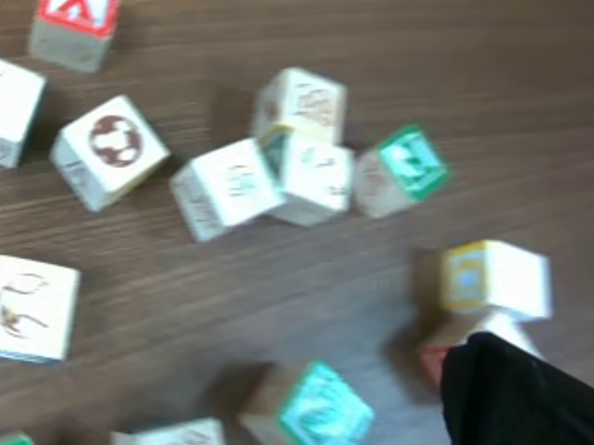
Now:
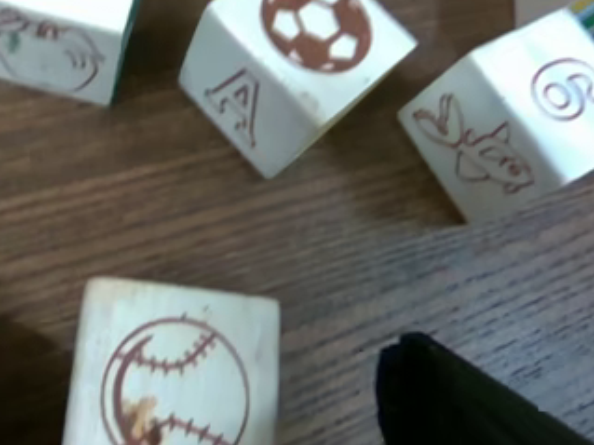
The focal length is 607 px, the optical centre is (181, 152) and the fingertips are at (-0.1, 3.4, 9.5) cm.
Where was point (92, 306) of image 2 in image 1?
out of view
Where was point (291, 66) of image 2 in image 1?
[100, 162]
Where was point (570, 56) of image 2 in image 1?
[243, 164]
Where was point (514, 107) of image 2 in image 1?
[209, 188]
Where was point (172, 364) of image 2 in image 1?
[25, 292]
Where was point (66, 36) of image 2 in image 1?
out of view
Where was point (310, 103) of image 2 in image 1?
[106, 181]
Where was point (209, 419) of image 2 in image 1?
[40, 316]
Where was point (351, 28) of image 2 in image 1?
[133, 145]
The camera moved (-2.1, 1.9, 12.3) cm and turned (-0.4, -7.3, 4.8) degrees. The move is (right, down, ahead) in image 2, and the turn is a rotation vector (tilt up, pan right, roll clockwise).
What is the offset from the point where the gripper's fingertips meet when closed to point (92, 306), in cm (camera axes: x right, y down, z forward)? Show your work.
Match in image 1: out of view, so can't triangulate
Depth ≈ 8.7 cm
Right of the camera = (x - centre x) · depth / focal length = (92 - 181) · 8.7 / 607 = -1.3 cm
Down from the camera = (y - centre y) · depth / focal length = (306 - 152) · 8.7 / 607 = 2.2 cm
From the fingertips = (right, down, depth) - fingertips = (-1.3, 2.2, 8.7) - (-0.1, 3.4, 9.5) = (-1.2, -1.2, -0.8) cm
Is that point where the fingertips would close? maybe
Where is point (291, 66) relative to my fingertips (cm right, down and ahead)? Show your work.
Match in image 1: (100, 162)
Lens distortion: small
Without the rotation = (100, 162) rotated by (0.4, 7.3, -4.8) degrees = (179, 161)
Disparity in x = 179 - 291 = -112 px
Pixels from centre = 179 - 181 = -2 px
Depth = (focal length · move right - pixels from centre · move ahead) / disparity = (607 · (-2.1) - (-2) · 12.3) / (-112) = (-1274.7 - (-24.6)) / (-112) = -1250.1 / (-112) = 11.2 cm
Right of the camera = (x - centre x) · depth / focal length = (291 - 181) · 11.2 / 607 = 2.0 cm
Down from the camera = (y - centre y) · depth / focal length = (66 - 152) · 11.2 / 607 = -1.6 cm
From the fingertips = (right, down, depth) - fingertips = (2.0, -1.6, 11.2) - (-0.1, 3.4, 9.5) = (2.1, -5.0, 1.7) cm
Is that point where the fingertips would close? no
